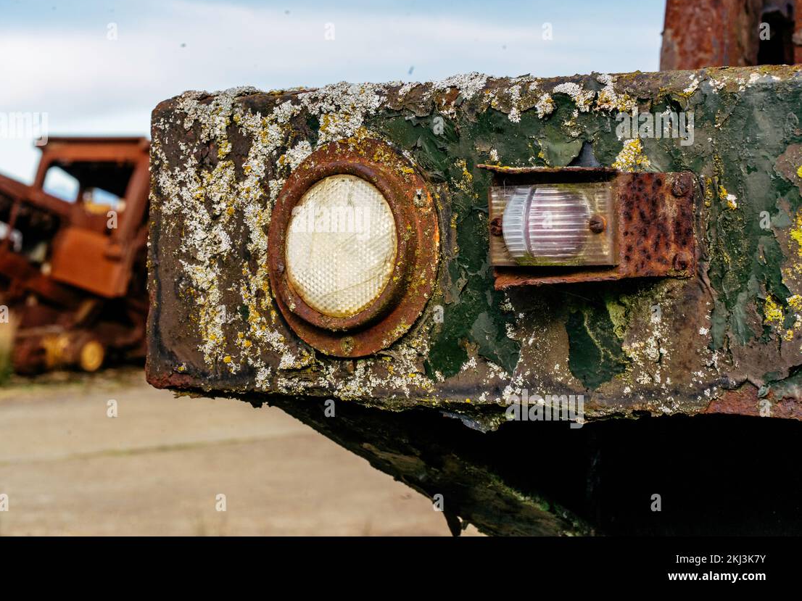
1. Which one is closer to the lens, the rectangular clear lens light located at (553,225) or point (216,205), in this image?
The rectangular clear lens light located at (553,225)
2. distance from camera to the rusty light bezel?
1031 mm
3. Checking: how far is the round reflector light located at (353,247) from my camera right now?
1046 mm
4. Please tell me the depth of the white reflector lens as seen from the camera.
1049 mm
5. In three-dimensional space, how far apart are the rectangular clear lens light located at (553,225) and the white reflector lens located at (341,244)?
159 mm
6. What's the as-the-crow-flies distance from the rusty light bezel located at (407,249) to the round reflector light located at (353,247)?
38 mm
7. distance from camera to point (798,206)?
947 mm
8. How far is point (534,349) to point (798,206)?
187 mm
